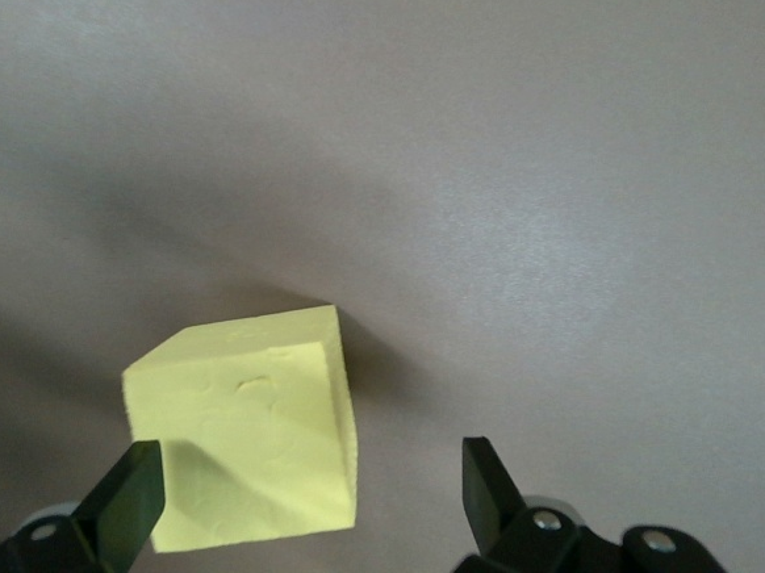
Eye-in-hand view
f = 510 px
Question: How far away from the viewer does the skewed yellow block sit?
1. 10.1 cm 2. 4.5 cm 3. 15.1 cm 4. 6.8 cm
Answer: 3.

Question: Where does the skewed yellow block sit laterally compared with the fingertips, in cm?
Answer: Left: 2.0 cm

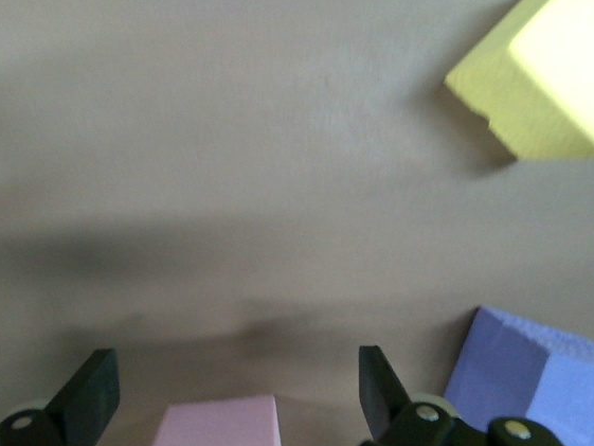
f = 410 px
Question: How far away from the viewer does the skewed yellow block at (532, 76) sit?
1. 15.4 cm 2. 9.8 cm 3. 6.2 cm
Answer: 1.

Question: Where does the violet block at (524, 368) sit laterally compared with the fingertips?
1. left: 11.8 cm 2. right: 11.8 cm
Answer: 2.

